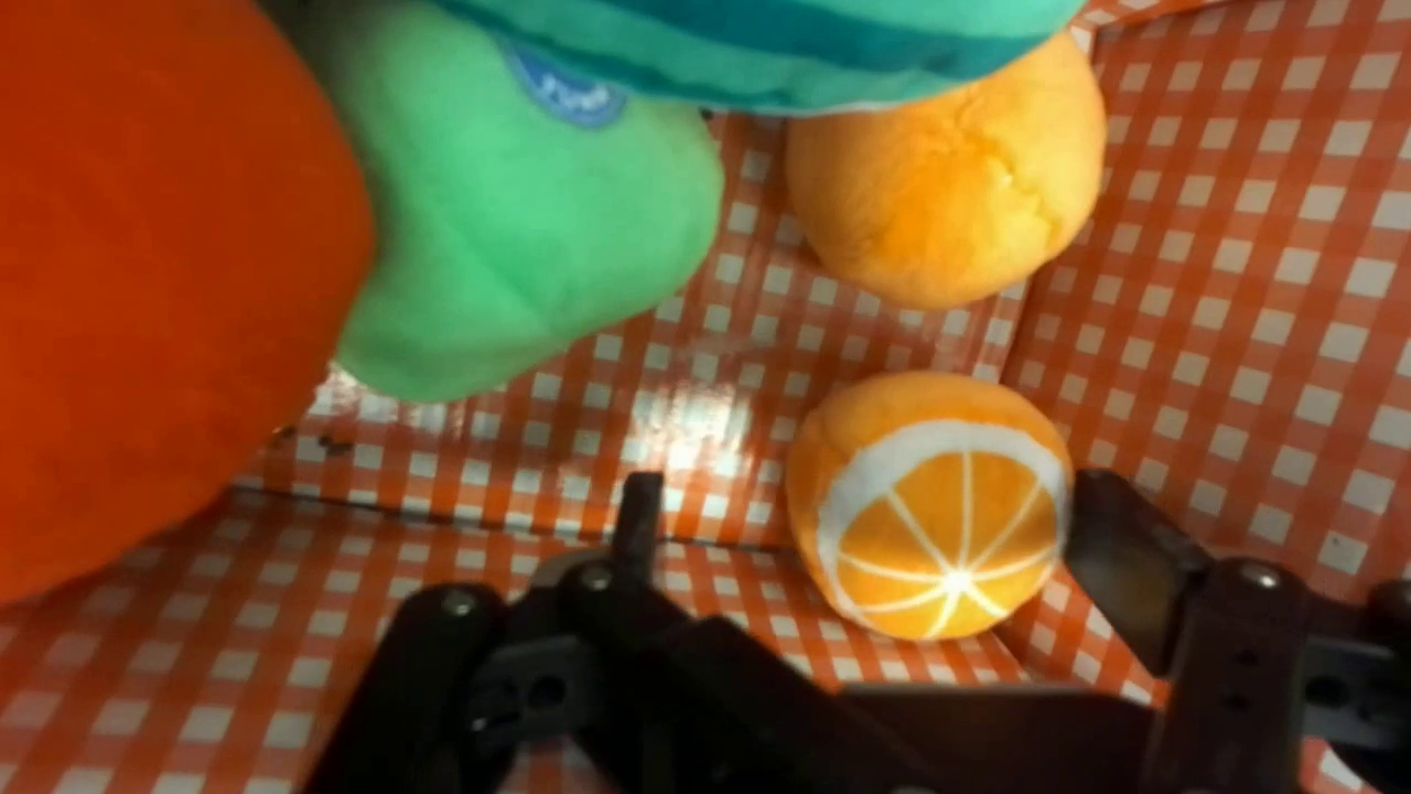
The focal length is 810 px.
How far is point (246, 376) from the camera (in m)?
0.067
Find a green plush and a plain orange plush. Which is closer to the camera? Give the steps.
Green plush: at (529, 222), depth: about 9.8 cm
Plain orange plush: at (948, 186), depth: about 13.3 cm
Comparison: 9.8 < 13.3
Answer: green plush
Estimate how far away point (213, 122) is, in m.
0.061
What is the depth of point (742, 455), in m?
0.184
